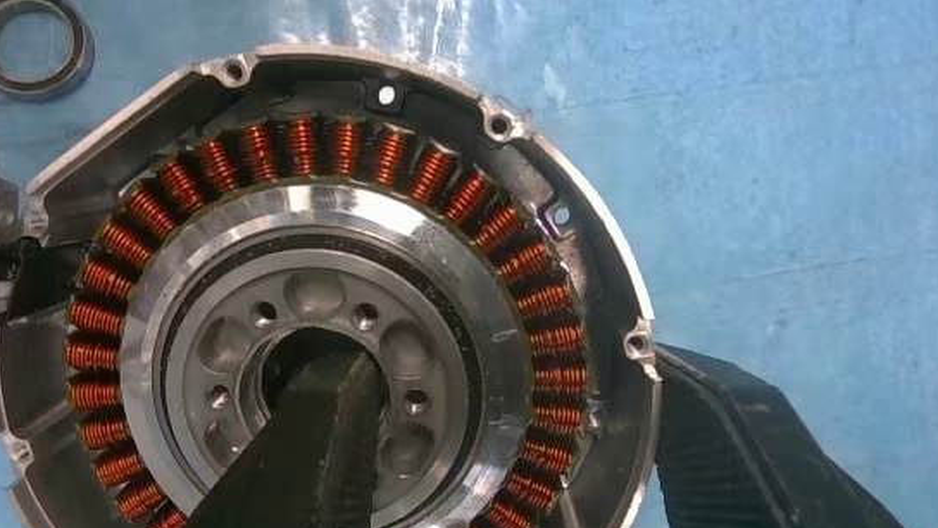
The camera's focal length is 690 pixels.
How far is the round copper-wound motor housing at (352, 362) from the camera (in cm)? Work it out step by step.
Physical size ≈ 9.1 cm
Opposite edges: (48, 293), (655, 431)
Size in pixels = √((655 - 48)² + (431 - 293)²) = 622 px
Distance = focal length · physical size / size in pixels = 690 · 9.1 / 622 = 10.1 cm
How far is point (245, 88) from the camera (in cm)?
9.9
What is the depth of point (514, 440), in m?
0.102
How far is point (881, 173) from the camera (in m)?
0.144
